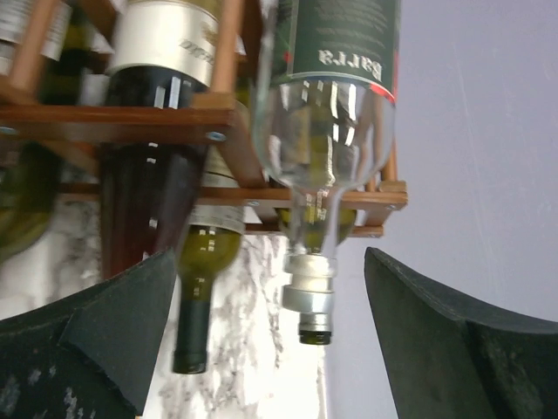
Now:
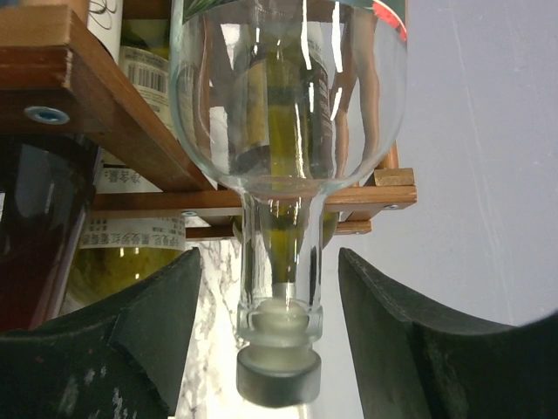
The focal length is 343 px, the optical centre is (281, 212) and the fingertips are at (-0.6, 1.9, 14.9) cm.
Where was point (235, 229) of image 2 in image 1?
[281, 224]
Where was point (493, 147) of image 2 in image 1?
[489, 174]
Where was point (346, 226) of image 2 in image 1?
[364, 230]
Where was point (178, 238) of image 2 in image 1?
[240, 225]
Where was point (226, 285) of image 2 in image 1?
[265, 278]
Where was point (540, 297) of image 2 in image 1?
[529, 302]
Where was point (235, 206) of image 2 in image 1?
[285, 199]
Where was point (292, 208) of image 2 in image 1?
[322, 197]
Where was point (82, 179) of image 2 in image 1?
[199, 174]
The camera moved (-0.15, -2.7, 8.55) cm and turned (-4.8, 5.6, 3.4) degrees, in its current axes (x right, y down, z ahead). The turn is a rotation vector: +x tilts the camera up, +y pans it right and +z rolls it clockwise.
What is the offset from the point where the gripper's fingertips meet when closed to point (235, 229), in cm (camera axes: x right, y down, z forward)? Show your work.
Same point in image 1: (281, 224)
Lens distortion: small
Corrected for the turn = (281, 224) rotated by (4.8, -5.6, -3.4) degrees = (247, 196)
Parallax in y = 196 - 229 = -33 px
Pixels from centre = 196 - 212 = -16 px
Depth = (focal length · move down - pixels from centre · move ahead) / parallax = (343 · (-2.7) - (-16) · 8.55) / (-33) = (-926.1 - (-136.8)) / (-33) = -789.3 / (-33) = 23.9 cm
Right of the camera = (x - centre x) · depth / focal length = (235 - 281) · 23.9 / 343 = -3.2 cm
Down from the camera = (y - centre y) · depth / focal length = (229 - 212) · 23.9 / 343 = 1.2 cm
Offset = (right, down, depth) - fingertips = (-3.2, 1.2, 23.9) - (-0.6, 1.9, 14.9) = (-2.6, -0.7, 9.0) cm
Is that point where the fingertips would close? no
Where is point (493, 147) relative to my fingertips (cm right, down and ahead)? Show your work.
Same point in image 1: (489, 174)
Lens distortion: small
Corrected for the turn = (489, 174) rotated by (4.8, -5.6, -3.4) degrees = (445, 136)
Parallax in x = 445 - 493 = -48 px
Pixels from centre = 445 - 281 = 164 px
Depth = (focal length · move right - pixels from centre · move ahead) / parallax = (343 · (-0.15) - 164 · 8.55) / (-48) = (-51.45 - 1402.2) / (-48) = -1453.65 / (-48) = 30.3 cm
Right of the camera ≈ 19.0 cm
Down from the camera ≈ -5.8 cm
Offset = (right, down, depth) - fingertips = (19.0, -5.8, 30.3) - (-0.6, 1.9, 14.9) = (19.6, -7.7, 15.4) cm
Is that point where the fingertips would close? no
